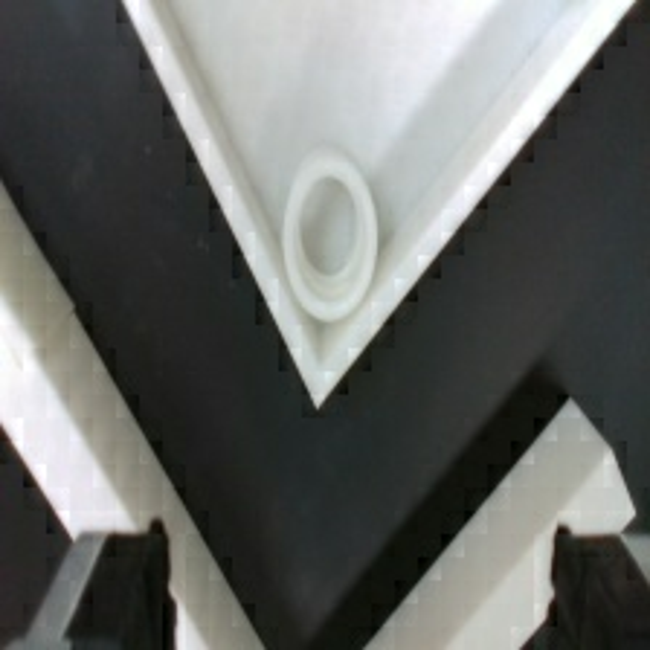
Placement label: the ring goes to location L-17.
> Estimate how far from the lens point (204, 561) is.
0.197 meters
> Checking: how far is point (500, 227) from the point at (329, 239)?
0.070 meters
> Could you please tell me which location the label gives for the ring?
The label gives location L-17.
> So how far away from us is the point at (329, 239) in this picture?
0.184 meters
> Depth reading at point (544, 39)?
0.171 meters
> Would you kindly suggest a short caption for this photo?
A gripper's view of white parts on a dark surface.
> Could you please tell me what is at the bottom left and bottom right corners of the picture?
Those appear to be the dark fingers of the gripper.
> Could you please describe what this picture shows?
A close view from a gripper shows a white ring-shaped object resting in the corner of a white tray-like shape on a dark surface, with white bar-like pieces below and dark gripper fingers at the bottom edge.
